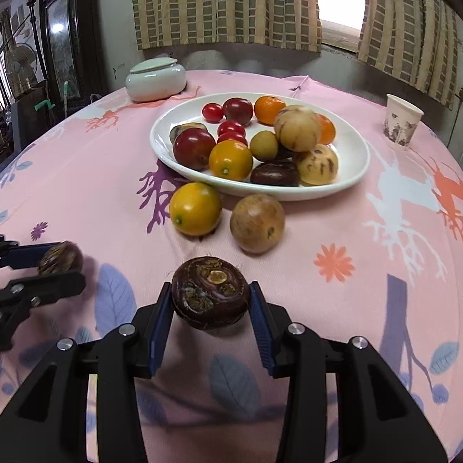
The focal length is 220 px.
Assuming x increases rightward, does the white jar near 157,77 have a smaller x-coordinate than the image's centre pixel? yes
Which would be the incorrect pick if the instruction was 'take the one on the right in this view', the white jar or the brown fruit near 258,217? the white jar
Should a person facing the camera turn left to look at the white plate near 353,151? yes
